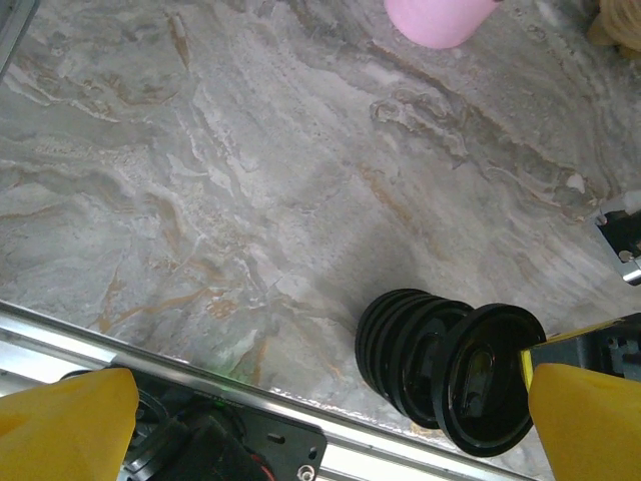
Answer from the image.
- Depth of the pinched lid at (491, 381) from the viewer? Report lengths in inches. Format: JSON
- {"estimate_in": 9.8}
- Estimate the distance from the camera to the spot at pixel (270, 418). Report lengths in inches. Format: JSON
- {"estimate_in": 13.3}
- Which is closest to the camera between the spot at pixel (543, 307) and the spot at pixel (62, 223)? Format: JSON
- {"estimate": "spot at pixel (62, 223)"}
